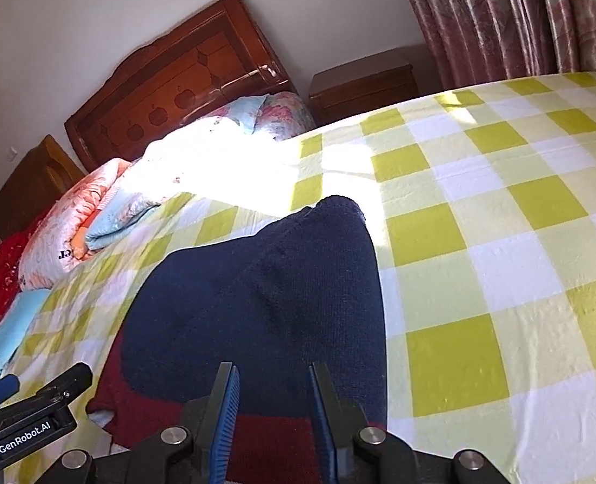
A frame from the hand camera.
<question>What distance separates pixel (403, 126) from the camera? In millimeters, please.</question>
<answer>I'd say 377 mm.</answer>
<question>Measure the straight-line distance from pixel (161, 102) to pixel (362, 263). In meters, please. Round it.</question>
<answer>About 1.85 m.</answer>
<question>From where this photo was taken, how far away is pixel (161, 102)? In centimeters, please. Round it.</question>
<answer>Depth: 166 cm.</answer>
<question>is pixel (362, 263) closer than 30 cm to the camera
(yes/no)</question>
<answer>Yes.</answer>
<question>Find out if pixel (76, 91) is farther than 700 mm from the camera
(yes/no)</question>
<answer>Yes.</answer>
